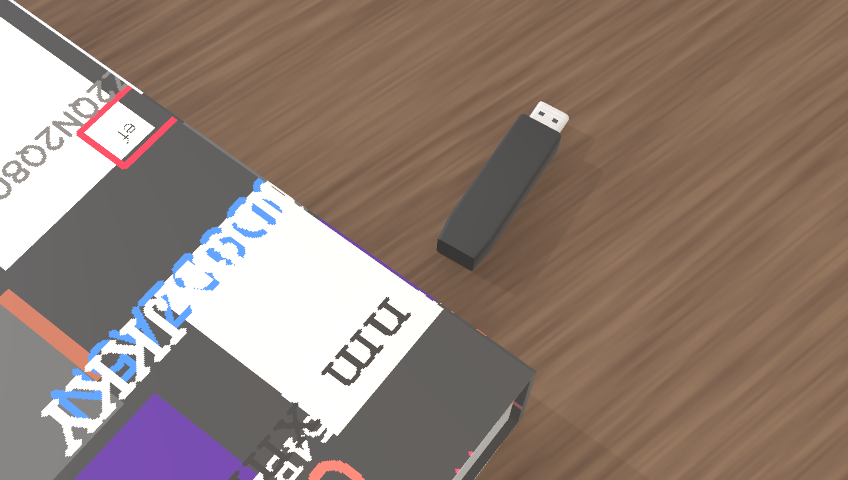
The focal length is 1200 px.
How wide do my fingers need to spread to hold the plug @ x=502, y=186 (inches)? Approximately 0.5 inches.
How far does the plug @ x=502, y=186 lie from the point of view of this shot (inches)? Approximately 10.7 inches.
